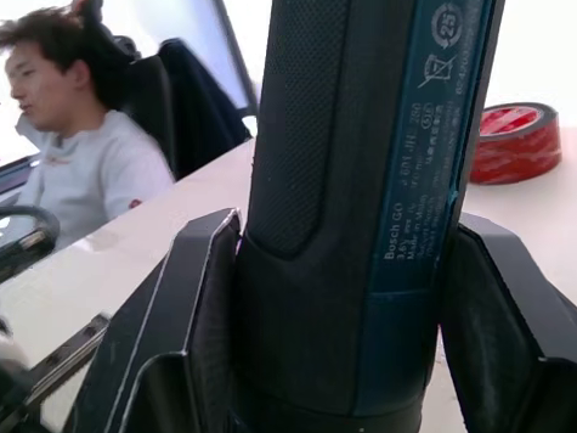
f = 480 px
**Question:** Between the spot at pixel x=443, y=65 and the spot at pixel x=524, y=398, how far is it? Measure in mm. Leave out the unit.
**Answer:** 45

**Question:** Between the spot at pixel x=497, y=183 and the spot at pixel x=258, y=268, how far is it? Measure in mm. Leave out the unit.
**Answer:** 432

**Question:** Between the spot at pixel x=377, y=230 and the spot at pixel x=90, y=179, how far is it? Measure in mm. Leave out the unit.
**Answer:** 986

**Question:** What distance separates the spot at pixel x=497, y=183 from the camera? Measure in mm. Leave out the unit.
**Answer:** 456

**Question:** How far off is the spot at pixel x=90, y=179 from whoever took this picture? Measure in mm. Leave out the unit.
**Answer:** 960

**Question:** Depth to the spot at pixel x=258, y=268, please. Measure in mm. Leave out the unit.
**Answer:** 78

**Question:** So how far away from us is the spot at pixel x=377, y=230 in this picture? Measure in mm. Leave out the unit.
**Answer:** 69

